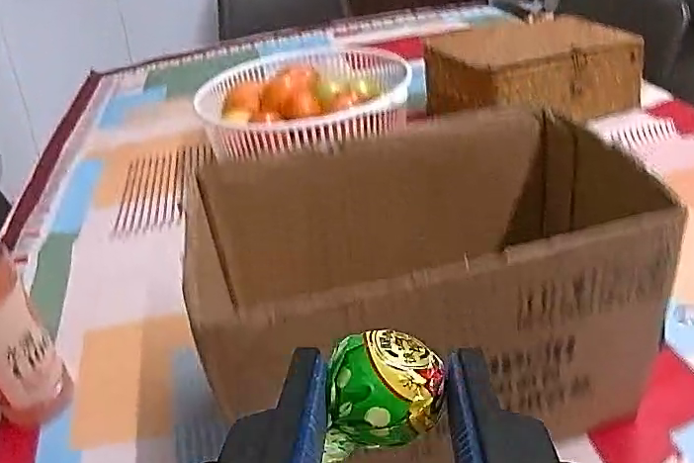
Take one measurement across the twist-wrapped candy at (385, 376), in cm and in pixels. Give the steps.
Actual span ≈ 2.4 cm
Opposite edges: (382, 447), (388, 330)
Apparent span = √((388 - 382)² + (447 - 330)²) = 117 px
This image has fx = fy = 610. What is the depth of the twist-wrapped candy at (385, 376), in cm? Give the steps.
Distance from the camera = focal length × actual span / apparent span = 610 × 2.4 / 117 = 12.5 cm
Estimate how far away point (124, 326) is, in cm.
45.8
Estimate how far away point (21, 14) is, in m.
1.700
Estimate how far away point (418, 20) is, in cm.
120.5
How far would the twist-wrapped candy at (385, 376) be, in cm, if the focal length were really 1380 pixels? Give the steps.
Distance from the camera = focal length × actual span / apparent span = 1380 × 2.4 / 117 = 28.3 cm
